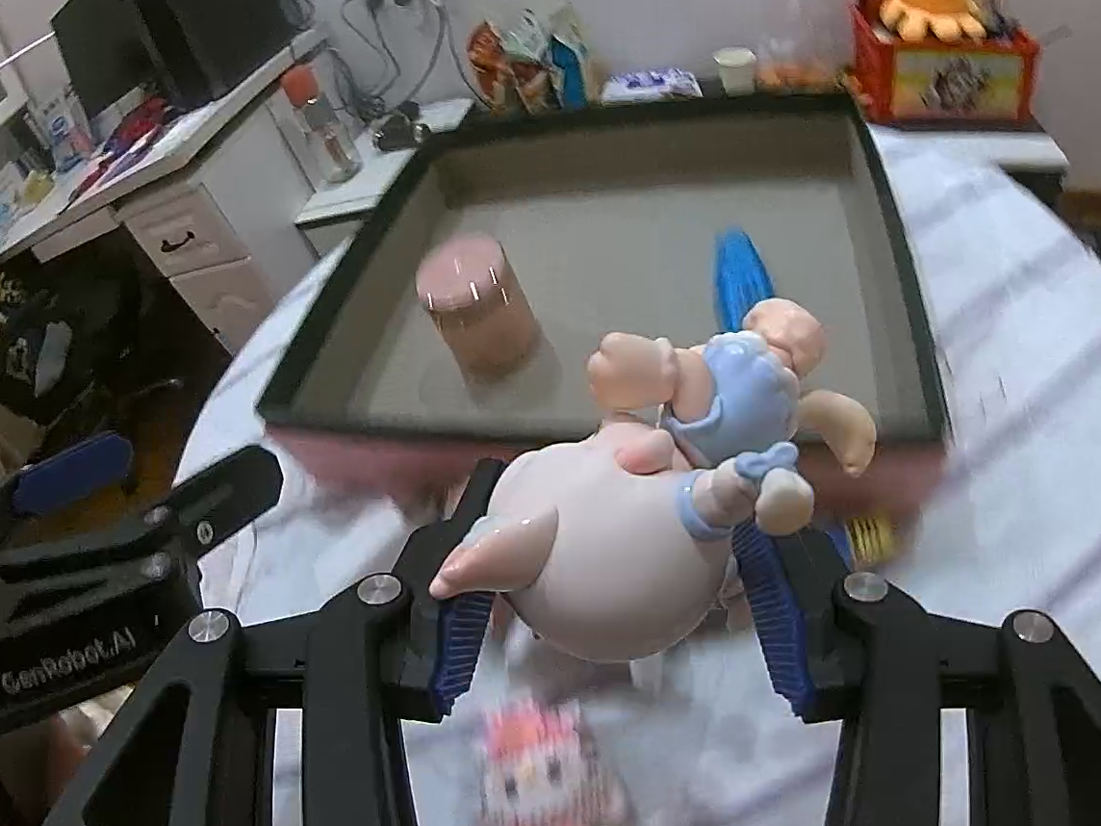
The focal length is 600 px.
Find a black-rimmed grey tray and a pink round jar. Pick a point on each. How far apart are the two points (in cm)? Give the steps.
Black-rimmed grey tray: at (889, 210), depth: about 24.1 cm
Pink round jar: at (480, 306), depth: about 26.0 cm
Difference across the image: about 18.7 cm
Depth difference = 26.0 - 24.1 = 1.9 cm
Straight-line distance = sqrt(difference across the image^2 + depth difference^2) = sqrt(18.7^2 + 1.9^2) = 18.8 cm
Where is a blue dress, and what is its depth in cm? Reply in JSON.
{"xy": [738, 397], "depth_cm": 10.1}
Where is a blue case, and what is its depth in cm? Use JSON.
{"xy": [740, 272], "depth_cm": 27.9}
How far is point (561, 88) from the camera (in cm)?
109.1
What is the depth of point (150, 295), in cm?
153.9
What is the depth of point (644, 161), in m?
0.372
